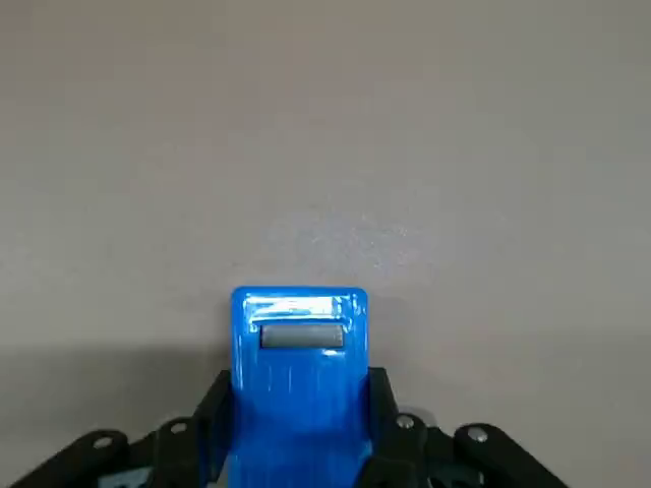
Range to pixel <393, 306>?
[a] 17.4 cm
[b] 65.7 cm
[c] 33.8 cm
[a]
What's the depth of pixel <70, 46> in this frame?
[a] 4.5 cm
[b] 36.2 cm
[c] 18.1 cm
[d] 9.0 cm
[c]
How far away from the viewer does pixel <376, 225> sit?
[a] 18.0 cm
[b] 39.5 cm
[c] 3.7 cm
[d] 8.2 cm
[a]
For my depth test, please say which of pixel <404, 418> and pixel <205, 104> is the farther object.
[a] pixel <404, 418>
[b] pixel <205, 104>
[b]
I'd like the distance from the camera to pixel <487, 322>.
[a] 37.2 cm
[b] 25.8 cm
[c] 12.4 cm
[d] 17.8 cm
[d]
Pixel <451, 77>: more than 45 cm from the lens or not?
[a] Yes
[b] No
[b]
